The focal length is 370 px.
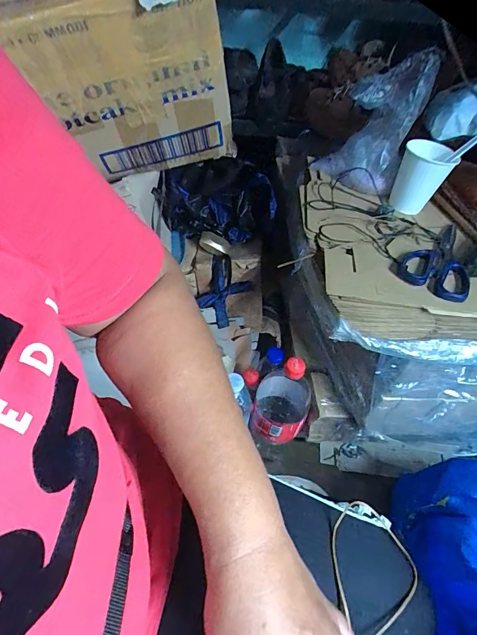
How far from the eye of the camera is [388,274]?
1.498 ft

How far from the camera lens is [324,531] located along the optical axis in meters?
0.306

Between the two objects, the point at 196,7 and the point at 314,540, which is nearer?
the point at 314,540

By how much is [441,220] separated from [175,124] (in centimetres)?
40.2

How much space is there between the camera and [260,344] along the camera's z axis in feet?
2.487

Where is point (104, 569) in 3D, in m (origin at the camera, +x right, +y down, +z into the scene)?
(-0.063, 0.119, 0.173)

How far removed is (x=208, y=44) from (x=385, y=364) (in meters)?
0.416

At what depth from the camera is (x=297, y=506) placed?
1.074ft

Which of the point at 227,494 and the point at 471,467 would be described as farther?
the point at 471,467

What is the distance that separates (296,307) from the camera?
0.698 m

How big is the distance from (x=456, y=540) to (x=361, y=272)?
12.34 inches

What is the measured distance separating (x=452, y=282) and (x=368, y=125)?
308 mm

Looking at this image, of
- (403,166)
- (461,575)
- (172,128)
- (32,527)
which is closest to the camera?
(32,527)

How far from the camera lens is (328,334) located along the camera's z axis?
44.8 cm

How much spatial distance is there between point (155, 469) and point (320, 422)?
0.407 m

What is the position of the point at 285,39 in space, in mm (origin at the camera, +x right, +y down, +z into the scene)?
(141, -844, 1108)

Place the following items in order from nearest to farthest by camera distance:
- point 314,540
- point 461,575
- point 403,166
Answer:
point 314,540 → point 461,575 → point 403,166

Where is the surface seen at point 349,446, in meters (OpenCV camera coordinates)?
(0.235, 0.274, 0.774)

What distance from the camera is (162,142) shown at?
0.473m

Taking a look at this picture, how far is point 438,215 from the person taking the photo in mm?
547

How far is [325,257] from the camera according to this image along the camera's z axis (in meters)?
0.482

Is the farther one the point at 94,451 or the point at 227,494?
the point at 227,494

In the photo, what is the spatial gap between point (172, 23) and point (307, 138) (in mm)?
490
